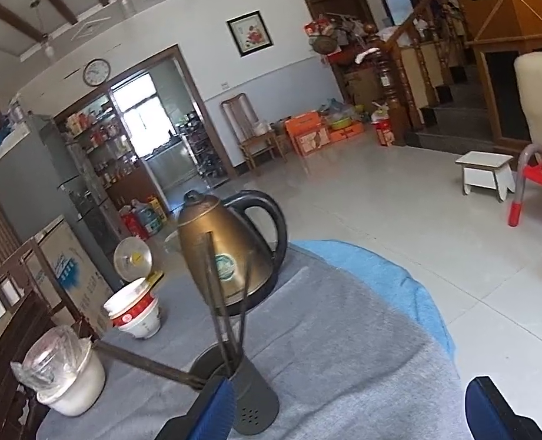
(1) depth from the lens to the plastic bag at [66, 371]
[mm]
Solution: About 596 mm.
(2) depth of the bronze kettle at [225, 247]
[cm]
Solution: About 64.3 cm.
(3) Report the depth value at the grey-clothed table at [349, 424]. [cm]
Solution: About 35.1 cm.
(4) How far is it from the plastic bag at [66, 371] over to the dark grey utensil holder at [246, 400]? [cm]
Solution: About 44.7 cm.
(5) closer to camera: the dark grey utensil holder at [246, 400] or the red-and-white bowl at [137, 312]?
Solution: The dark grey utensil holder.
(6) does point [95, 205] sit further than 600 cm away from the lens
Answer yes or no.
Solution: No.
